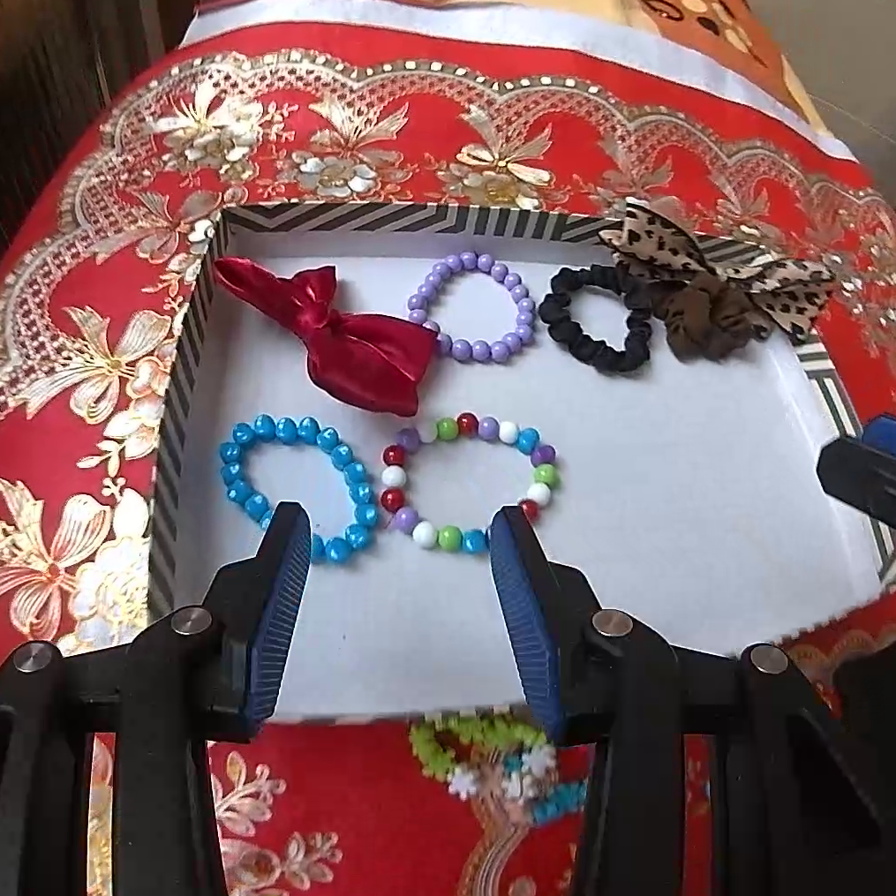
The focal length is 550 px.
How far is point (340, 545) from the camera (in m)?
0.193
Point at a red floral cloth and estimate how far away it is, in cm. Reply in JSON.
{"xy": [426, 840], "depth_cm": 14.4}
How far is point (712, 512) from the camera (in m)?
0.221
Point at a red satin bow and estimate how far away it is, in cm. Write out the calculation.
Position in the image: (367, 358)
Opposite edges: (222, 258), (417, 387)
Size in pixels = sqrt((417 - 222)^2 + (387 - 258)^2) = 234 px
True size ≈ 10.0 cm
Distance = focal length * true size / size in pixels = 550 * 10.0 / 234 = 23.5 cm
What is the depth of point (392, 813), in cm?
15.0
